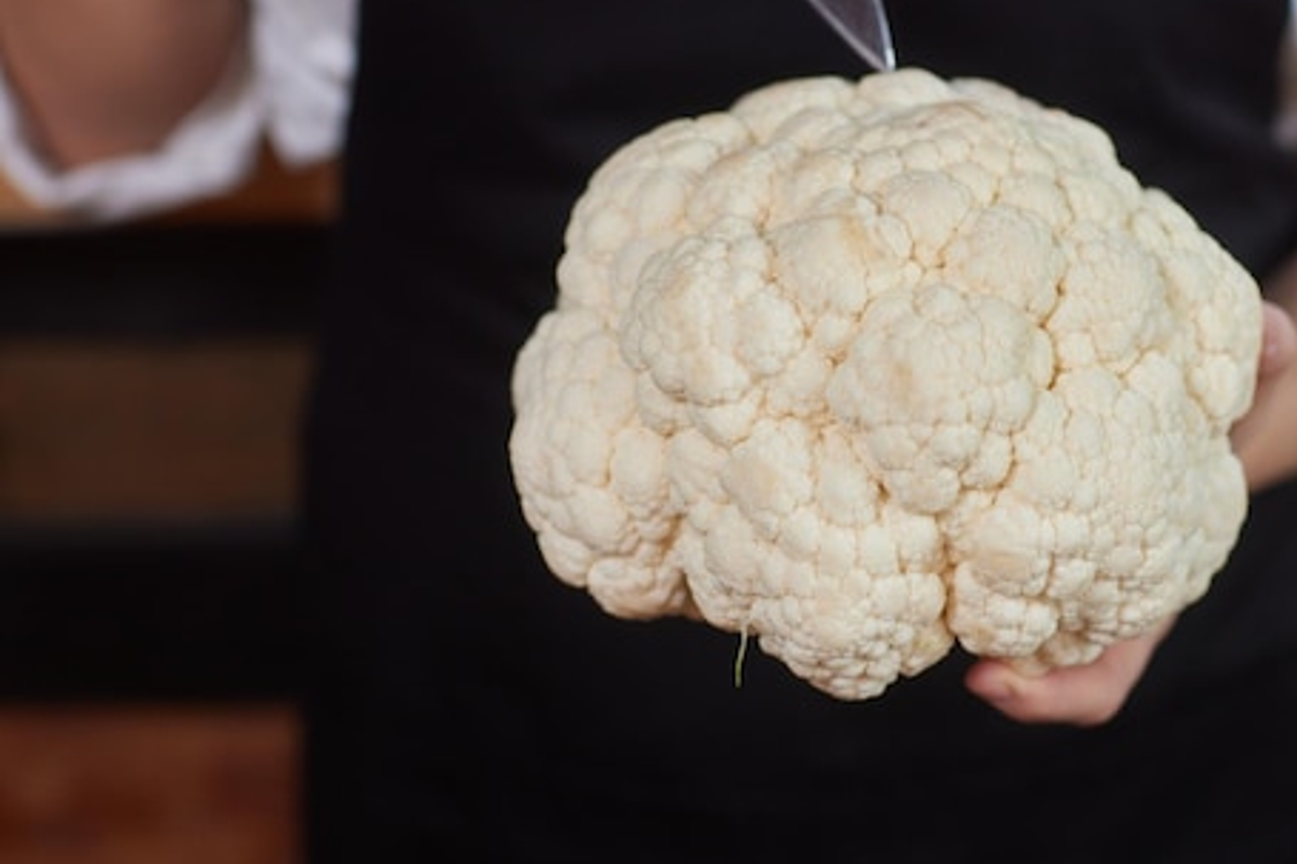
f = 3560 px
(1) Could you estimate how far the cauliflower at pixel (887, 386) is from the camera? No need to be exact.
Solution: 902 mm
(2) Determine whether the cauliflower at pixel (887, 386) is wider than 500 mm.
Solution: nope
